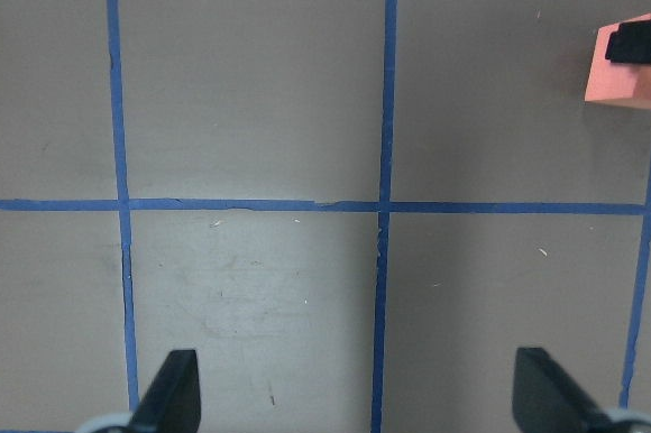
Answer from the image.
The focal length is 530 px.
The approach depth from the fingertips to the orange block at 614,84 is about 27.6 centimetres.
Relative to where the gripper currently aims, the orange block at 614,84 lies 21.1 centimetres to the right and 9.9 centimetres up.
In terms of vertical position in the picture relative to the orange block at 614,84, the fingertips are further down.
